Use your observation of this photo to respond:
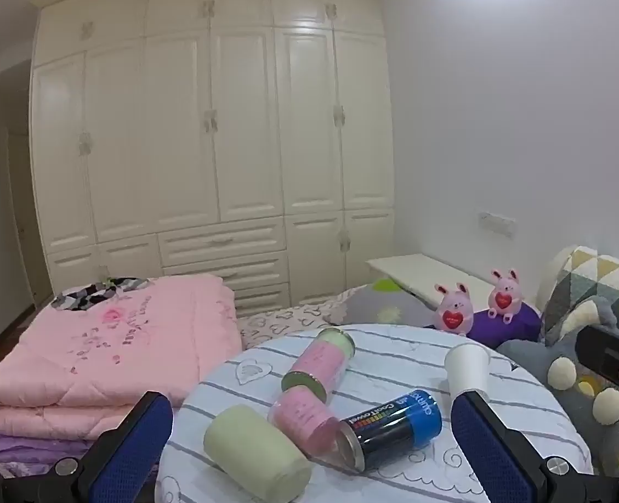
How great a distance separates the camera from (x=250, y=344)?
1444 mm

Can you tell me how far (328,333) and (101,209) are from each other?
1840mm

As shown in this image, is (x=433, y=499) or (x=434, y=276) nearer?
(x=433, y=499)

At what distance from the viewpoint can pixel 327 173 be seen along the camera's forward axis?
2.143 meters

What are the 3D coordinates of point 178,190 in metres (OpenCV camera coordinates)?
(-0.775, -0.382, 1.893)

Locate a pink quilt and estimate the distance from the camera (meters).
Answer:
(109, 358), 0.835 meters

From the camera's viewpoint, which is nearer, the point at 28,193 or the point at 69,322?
the point at 69,322

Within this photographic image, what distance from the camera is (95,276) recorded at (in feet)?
5.940

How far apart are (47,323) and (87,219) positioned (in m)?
0.895

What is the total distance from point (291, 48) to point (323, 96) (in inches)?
15.47

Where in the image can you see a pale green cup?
(257, 453)

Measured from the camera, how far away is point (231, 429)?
0.305m

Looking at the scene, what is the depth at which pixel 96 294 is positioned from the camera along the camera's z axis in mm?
1285

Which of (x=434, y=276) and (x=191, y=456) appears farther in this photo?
(x=434, y=276)

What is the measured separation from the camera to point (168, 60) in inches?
66.98

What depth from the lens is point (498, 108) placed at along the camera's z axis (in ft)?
4.230

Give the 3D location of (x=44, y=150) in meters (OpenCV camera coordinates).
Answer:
(-1.641, -0.706, 1.566)

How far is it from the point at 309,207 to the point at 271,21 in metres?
1.298

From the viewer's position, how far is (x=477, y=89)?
1.382 metres
